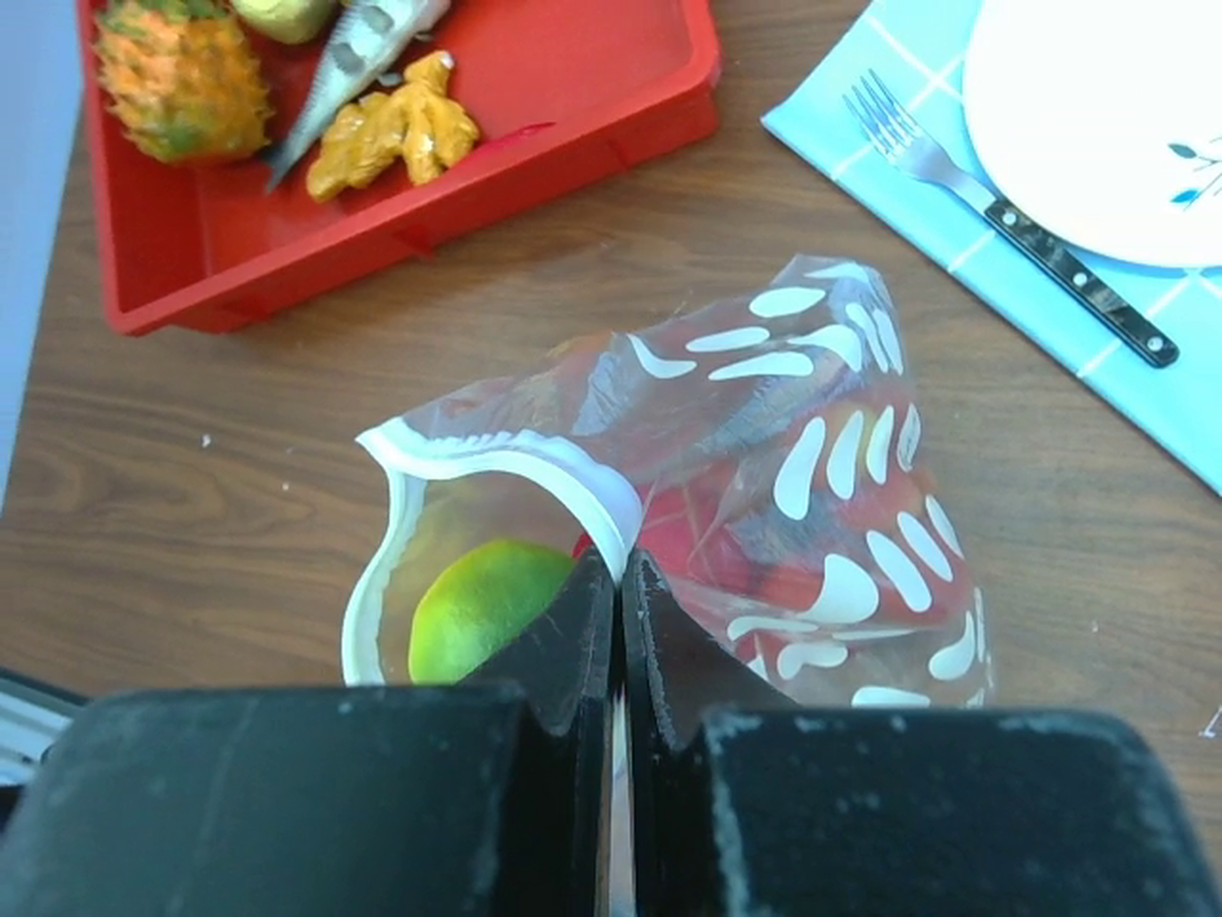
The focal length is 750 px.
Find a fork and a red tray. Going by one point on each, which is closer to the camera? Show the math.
Fork: pixel (884, 119), depth ≈ 41.2 cm
Red tray: pixel (579, 90), depth ≈ 48.1 cm
Compare the depths: 41.2 < 48.1
Closer: fork
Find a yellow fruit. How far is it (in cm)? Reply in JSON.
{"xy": [184, 85], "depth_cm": 48.8}
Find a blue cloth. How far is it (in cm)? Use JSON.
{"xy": [913, 46], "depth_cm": 41.1}
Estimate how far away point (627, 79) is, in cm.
47.0
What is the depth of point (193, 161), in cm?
52.3
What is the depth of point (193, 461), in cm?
57.4
